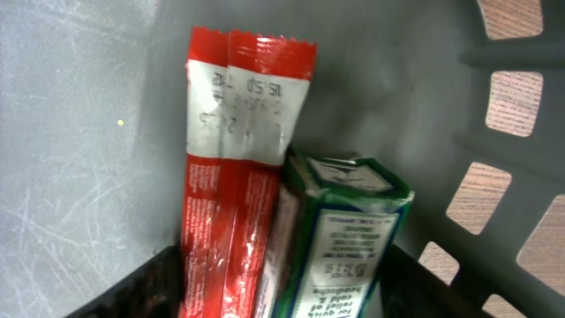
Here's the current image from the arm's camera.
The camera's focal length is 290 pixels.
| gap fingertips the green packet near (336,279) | 0.9 inches |
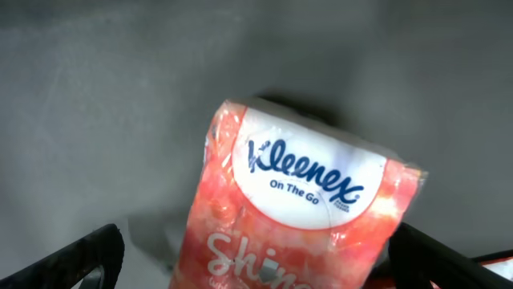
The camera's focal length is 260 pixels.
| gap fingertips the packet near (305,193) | 1.3 inches |
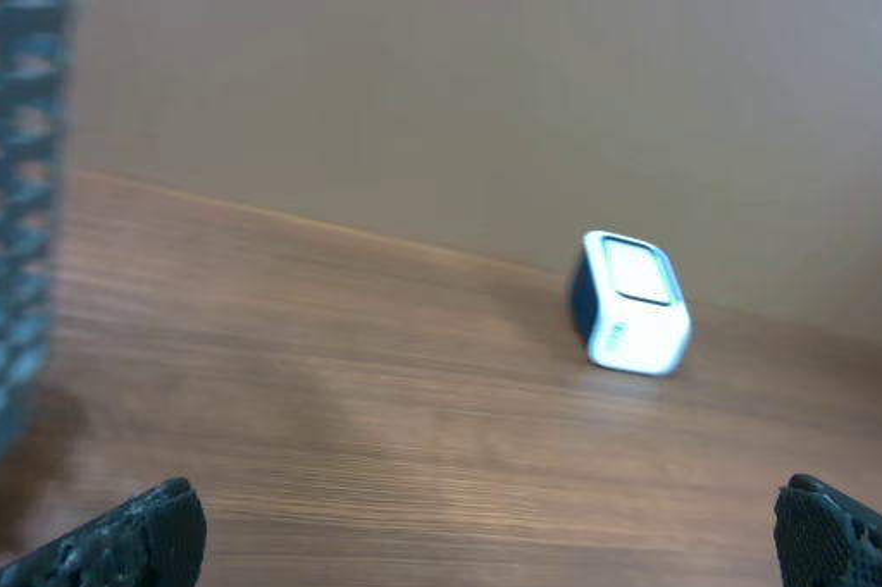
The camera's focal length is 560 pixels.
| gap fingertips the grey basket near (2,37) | 8.4 inches |
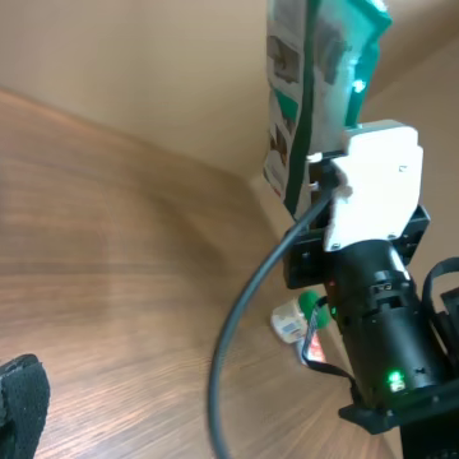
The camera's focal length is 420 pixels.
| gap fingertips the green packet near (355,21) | 8.4 inches |
